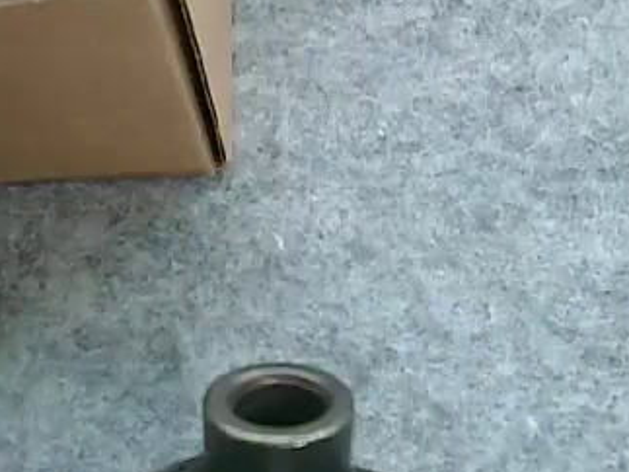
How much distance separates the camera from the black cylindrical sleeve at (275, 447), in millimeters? I'd say 103 mm.
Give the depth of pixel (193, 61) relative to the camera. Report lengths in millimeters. The depth is 161 mm.
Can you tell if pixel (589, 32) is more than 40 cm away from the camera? No.
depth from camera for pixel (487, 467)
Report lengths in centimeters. I'd estimate 16.7 cm.
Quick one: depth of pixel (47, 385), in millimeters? Looks like 184 mm.
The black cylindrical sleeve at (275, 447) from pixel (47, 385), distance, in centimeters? My estimate is 9.6 cm.
